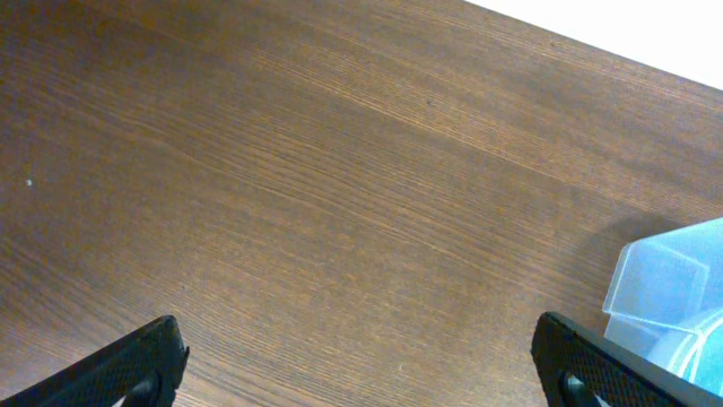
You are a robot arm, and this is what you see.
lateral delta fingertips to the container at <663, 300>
Right: 25.3 cm
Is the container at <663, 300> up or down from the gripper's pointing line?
Down
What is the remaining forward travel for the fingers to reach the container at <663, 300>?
16.9 cm
